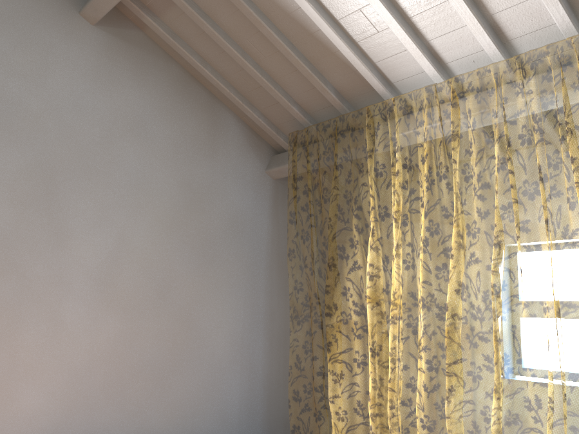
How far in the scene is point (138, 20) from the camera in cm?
447

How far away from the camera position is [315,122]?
4.72 meters

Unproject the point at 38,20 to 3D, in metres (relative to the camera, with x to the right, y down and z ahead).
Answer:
(-1.78, -1.39, 4.03)

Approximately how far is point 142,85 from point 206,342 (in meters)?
2.12

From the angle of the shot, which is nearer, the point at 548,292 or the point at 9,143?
the point at 9,143

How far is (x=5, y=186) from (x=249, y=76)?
1970 mm

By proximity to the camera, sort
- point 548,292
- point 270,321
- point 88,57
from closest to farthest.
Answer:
point 88,57, point 270,321, point 548,292

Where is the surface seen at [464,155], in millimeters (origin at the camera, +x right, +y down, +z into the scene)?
(3867, -1363, 12665)

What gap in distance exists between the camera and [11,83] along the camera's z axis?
152 inches

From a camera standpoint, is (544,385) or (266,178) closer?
(266,178)

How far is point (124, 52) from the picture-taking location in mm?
4437

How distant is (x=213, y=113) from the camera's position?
4.92 metres

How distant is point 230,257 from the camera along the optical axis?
487 cm

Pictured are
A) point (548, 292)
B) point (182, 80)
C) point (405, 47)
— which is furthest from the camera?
point (548, 292)

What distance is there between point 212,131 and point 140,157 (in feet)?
2.43

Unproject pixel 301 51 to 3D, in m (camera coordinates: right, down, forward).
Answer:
(0.09, -1.18, 4.09)

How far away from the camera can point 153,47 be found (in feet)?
15.1

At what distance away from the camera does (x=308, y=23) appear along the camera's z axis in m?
3.83

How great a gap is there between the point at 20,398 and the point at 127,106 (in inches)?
86.8

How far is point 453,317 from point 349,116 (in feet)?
30.7

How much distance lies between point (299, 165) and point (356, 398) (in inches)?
244

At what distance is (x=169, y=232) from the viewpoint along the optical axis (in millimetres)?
4517

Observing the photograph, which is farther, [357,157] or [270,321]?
[357,157]
